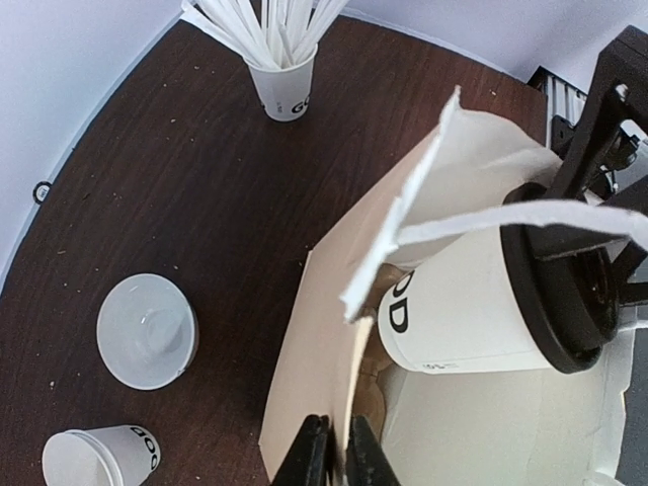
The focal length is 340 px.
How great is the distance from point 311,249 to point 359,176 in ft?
0.37

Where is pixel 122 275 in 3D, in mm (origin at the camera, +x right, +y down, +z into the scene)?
(-267, 29, 374)

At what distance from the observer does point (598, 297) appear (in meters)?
0.11

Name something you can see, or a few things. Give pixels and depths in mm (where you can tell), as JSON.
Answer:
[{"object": "takeout coffee", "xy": [466, 314], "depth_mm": 137}, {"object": "bag wall", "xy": [314, 354]}]

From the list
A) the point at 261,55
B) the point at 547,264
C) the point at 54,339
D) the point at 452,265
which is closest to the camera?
the point at 547,264

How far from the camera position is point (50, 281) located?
0.37 meters

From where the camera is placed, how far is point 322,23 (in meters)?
0.32

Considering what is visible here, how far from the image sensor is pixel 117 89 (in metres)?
0.46

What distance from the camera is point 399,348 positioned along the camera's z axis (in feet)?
0.62

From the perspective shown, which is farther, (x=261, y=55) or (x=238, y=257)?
(x=238, y=257)

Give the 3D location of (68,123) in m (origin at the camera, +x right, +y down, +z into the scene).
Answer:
(-0.442, -0.216, 0.422)

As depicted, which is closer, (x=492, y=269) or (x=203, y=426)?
(x=492, y=269)

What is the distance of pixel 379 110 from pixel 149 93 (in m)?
0.37

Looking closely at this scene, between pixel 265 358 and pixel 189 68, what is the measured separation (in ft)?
1.53

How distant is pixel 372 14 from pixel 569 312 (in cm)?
64.8

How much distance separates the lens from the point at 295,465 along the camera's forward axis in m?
0.07

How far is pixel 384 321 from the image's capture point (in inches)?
7.83

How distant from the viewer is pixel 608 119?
0.280 ft
